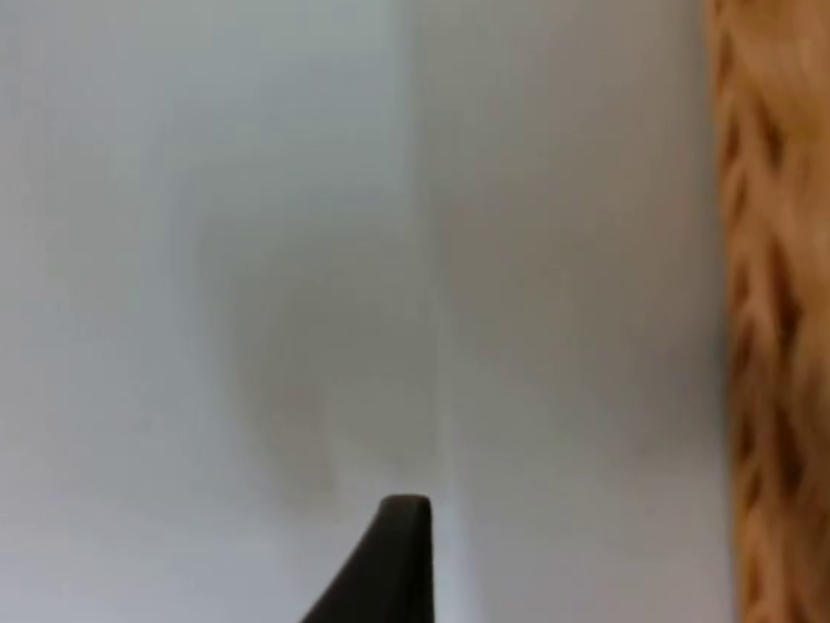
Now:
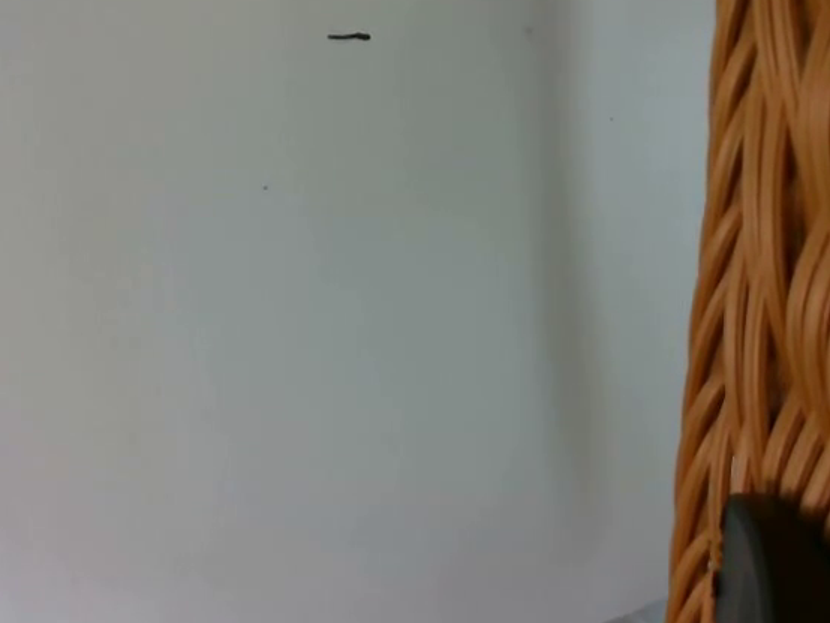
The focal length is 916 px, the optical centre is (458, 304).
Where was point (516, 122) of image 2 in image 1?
out of view
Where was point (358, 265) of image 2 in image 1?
out of view
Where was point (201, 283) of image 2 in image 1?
out of view
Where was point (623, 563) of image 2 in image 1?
out of view
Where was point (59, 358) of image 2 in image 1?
out of view
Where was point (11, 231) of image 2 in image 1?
out of view
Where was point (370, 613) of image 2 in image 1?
out of view
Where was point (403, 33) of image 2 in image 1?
out of view
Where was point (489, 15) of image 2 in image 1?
out of view
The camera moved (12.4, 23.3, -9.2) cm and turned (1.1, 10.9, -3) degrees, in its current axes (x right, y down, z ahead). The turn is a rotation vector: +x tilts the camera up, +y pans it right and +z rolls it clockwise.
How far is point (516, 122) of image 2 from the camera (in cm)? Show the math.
Match in image 1: out of view, so can't triangulate
Depth ≈ 33.7 cm
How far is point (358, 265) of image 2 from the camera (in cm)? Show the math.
Match in image 1: out of view, so can't triangulate
Depth ≈ 31.8 cm
